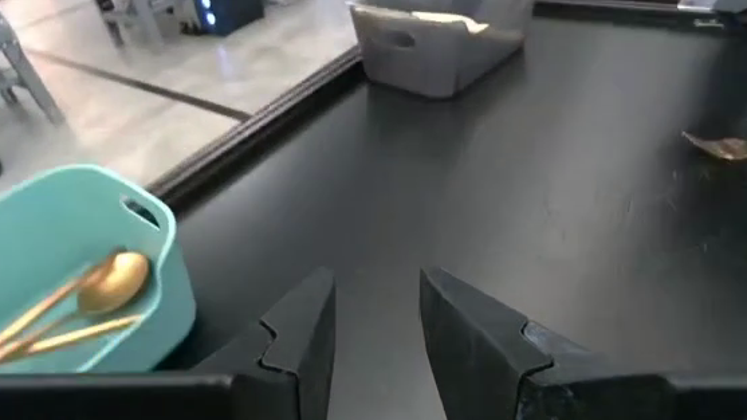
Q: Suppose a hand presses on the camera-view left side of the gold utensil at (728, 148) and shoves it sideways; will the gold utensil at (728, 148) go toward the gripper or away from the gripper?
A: away from the gripper
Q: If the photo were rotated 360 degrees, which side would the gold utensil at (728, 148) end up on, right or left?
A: right
